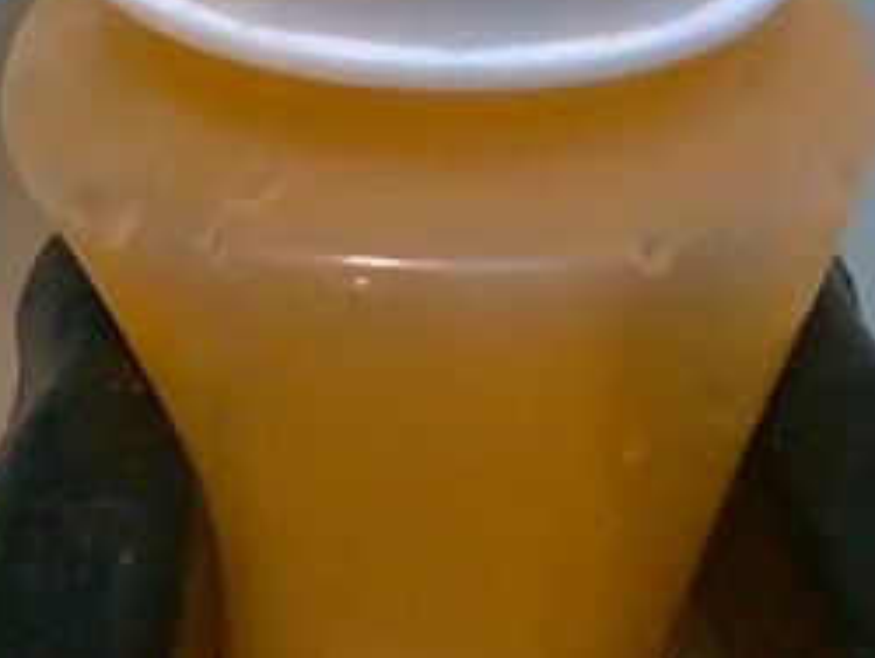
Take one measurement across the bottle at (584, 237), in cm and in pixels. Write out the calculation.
Actual size ≈ 3.4 cm
Edges: (123, 322), (856, 187)
Size in pixels = sqrt((856 - 123)^2 + (322 - 187)^2) = 745 px
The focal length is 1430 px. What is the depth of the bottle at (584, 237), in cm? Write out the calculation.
Distance = focal length * actual size / size in pixels = 1430 * 3.4 / 745 = 6.5 cm
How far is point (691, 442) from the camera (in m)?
0.07
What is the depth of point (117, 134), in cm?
6.6
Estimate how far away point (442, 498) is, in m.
0.06
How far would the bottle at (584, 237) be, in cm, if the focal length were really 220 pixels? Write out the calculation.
Distance = focal length * actual size / size in pixels = 220 * 3.4 / 745 = 1.0 cm
